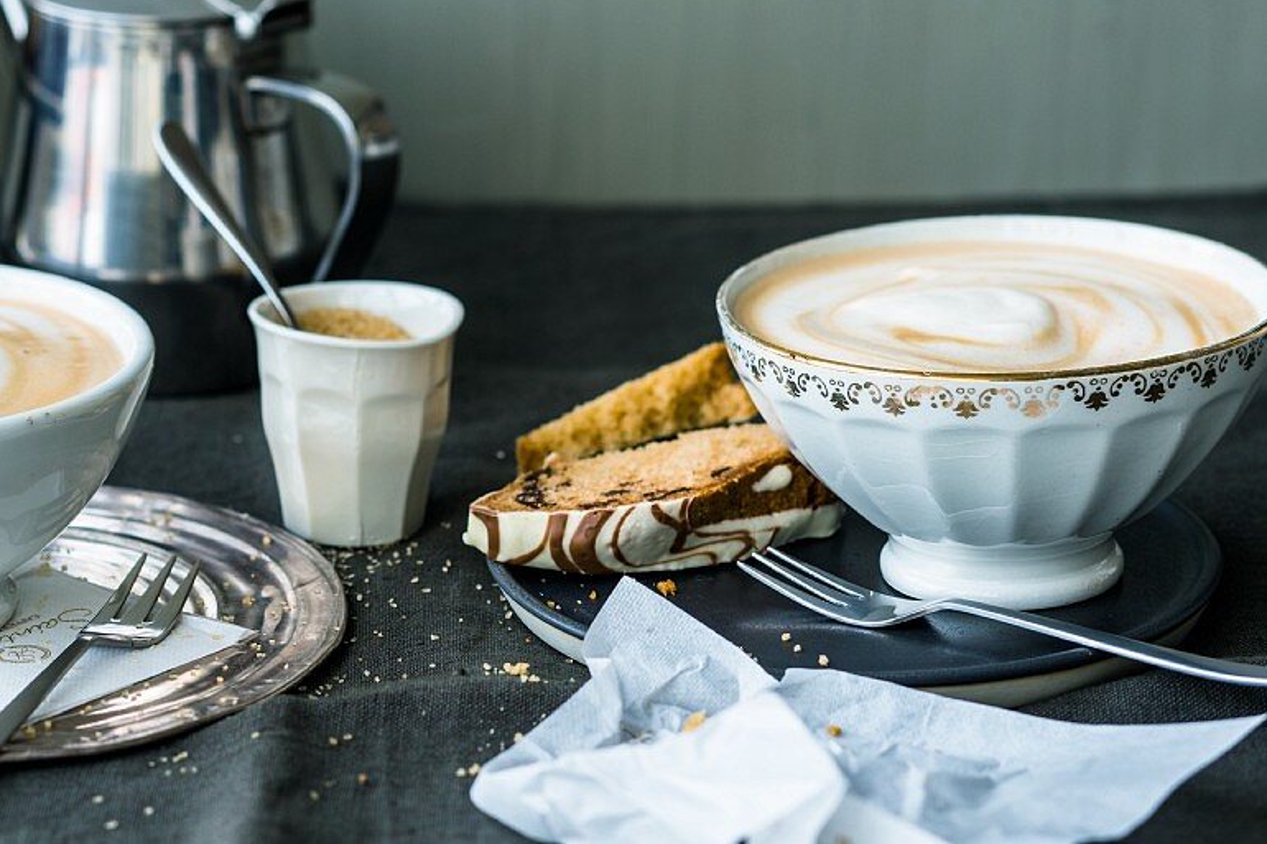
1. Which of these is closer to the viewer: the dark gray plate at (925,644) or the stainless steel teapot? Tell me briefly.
the dark gray plate
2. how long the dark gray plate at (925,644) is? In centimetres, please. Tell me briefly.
About 17.3 cm.
